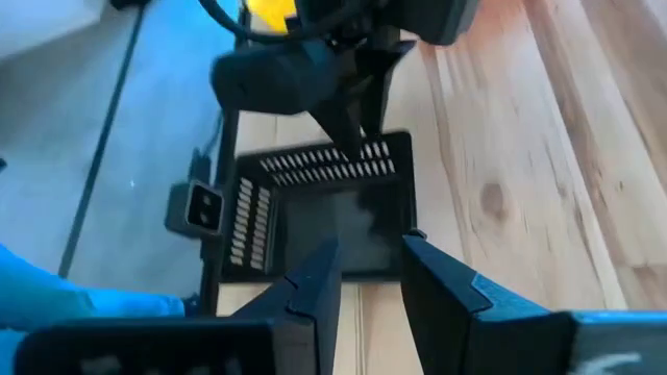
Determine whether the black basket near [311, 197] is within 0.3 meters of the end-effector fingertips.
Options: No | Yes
Yes
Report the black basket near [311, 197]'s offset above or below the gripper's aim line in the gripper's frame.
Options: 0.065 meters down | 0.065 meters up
0.065 meters down
